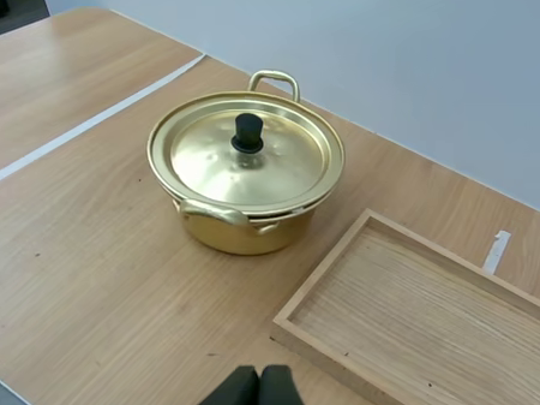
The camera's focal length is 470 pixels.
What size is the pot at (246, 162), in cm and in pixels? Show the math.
Real size ≈ 16.4 cm
Opposite edges: (212, 95), (295, 239)
Size in pixels = √((295 − 212)² + (239 − 95)²) = 166 px
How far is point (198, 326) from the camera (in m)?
0.374
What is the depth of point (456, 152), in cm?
53.1
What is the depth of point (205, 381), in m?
0.346
